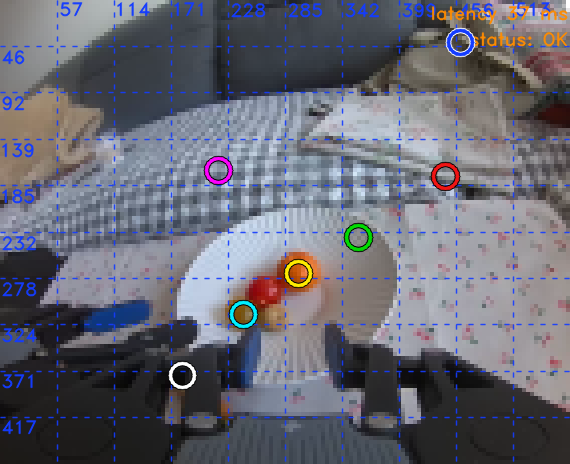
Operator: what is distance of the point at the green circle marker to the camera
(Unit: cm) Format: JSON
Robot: {"estimate_cm": 32}
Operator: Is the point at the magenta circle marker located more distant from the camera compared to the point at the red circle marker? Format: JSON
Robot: {"estimate": true}
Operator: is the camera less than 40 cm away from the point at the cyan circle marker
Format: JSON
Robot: {"estimate": true}
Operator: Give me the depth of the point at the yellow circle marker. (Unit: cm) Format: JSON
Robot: {"estimate_cm": 29}
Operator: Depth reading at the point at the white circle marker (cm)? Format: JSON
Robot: {"estimate_cm": 8}
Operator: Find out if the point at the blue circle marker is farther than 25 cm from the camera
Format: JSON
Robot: {"estimate": true}
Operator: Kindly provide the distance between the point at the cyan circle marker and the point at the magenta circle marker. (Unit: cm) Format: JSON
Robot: {"estimate_cm": 26}
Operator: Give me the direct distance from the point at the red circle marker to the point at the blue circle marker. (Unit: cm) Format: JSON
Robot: {"estimate_cm": 37}
